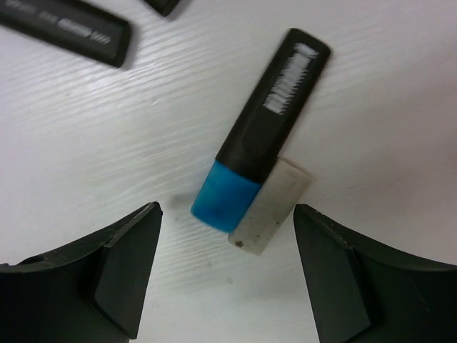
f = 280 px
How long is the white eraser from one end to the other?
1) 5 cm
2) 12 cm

1

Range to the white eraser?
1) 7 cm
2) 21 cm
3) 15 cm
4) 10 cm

3

